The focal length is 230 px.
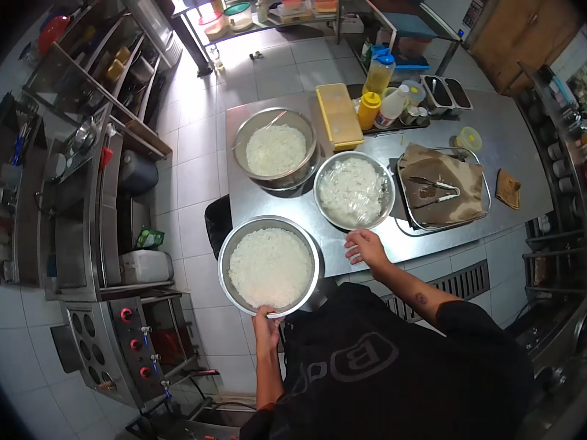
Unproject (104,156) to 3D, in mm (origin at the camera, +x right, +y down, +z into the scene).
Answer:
(-1140, -378, 949)

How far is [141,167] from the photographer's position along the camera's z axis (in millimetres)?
1529

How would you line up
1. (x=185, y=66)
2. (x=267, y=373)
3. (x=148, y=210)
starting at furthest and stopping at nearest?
(x=185, y=66) → (x=148, y=210) → (x=267, y=373)

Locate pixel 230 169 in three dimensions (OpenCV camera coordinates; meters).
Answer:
(-0.223, -0.178, 0.757)

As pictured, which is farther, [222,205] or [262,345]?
[222,205]

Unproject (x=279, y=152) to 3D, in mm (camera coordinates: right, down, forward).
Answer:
(-43, -201, 650)

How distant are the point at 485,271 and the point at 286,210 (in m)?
1.756

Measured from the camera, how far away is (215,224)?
42.91 inches

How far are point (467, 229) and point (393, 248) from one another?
0.305 m

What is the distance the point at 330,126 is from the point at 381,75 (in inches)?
10.74

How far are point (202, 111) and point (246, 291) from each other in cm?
181.1

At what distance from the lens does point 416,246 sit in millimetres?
710

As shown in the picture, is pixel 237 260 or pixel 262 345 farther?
pixel 237 260

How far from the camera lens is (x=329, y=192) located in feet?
2.108

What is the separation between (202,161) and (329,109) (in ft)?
4.453

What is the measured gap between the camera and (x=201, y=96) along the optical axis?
5.947 ft

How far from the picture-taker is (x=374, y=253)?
46.7cm

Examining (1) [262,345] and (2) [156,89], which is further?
(2) [156,89]

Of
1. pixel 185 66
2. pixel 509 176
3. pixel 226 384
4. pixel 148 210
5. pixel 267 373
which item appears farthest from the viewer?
pixel 185 66

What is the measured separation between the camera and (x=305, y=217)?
0.720 meters

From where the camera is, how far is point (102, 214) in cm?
96.1

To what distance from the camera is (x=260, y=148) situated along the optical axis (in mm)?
654

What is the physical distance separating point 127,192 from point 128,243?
1.370ft
